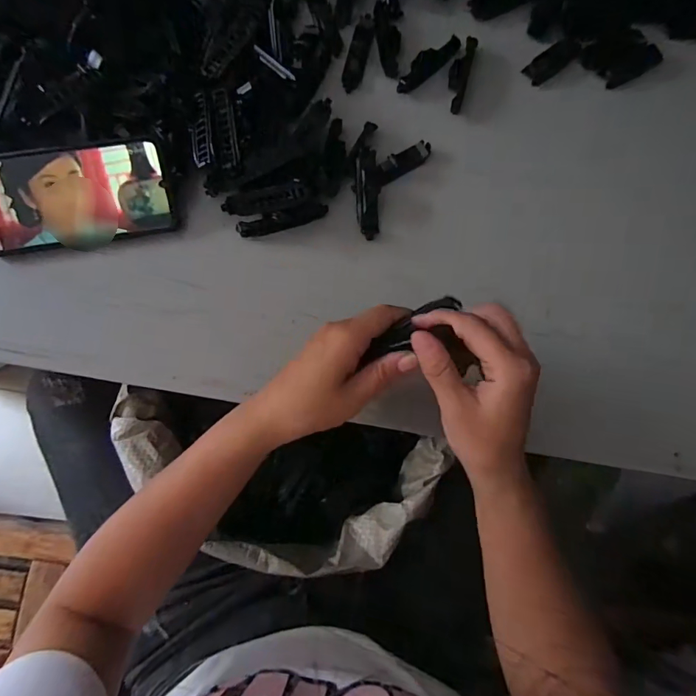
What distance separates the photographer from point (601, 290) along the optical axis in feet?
1.327

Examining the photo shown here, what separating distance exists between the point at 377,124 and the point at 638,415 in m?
0.352

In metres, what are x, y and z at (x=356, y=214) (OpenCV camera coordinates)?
(0.007, -0.125, 0.395)

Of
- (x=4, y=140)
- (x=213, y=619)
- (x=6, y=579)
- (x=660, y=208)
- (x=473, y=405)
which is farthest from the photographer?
(x=6, y=579)

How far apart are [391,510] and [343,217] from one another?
0.980ft

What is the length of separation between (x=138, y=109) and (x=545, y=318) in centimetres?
41.1

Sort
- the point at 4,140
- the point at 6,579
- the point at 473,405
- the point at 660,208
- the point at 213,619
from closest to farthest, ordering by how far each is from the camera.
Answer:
the point at 473,405
the point at 4,140
the point at 660,208
the point at 213,619
the point at 6,579

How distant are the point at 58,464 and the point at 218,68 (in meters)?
0.456

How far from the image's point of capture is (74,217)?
0.365 meters

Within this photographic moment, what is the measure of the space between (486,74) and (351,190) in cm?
18.7

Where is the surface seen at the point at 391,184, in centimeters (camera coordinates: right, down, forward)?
(3.9, -15.3, 39.9)

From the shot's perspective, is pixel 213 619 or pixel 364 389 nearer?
pixel 364 389

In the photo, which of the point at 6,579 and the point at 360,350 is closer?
the point at 360,350

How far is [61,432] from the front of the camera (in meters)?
0.497

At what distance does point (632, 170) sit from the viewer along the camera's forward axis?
16.09 inches

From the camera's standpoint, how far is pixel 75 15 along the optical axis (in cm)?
35.9

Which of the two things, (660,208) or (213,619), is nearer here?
(660,208)

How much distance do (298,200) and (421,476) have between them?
12.41 inches

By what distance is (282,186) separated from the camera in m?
0.374

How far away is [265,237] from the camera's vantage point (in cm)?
38.5

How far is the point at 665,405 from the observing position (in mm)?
404

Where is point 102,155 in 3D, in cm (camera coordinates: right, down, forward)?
(-20.7, -16.3, 34.9)

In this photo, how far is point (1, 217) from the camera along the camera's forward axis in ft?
1.154
